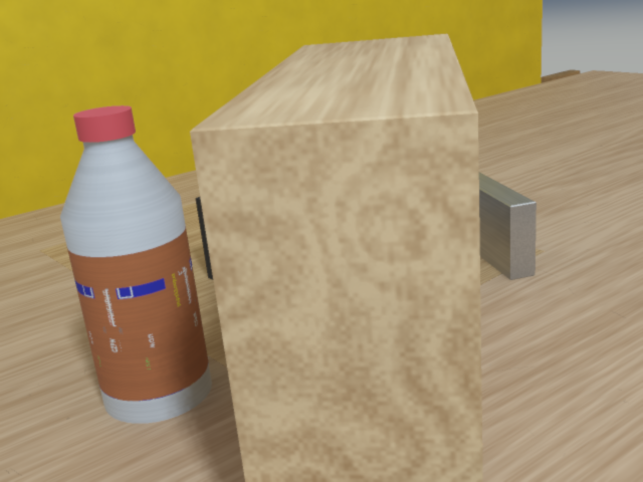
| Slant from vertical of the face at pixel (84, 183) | 30° |
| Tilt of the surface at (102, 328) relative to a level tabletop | 90° |
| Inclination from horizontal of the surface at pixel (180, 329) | 90° |
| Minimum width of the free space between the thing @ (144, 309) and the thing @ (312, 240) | 59 mm |
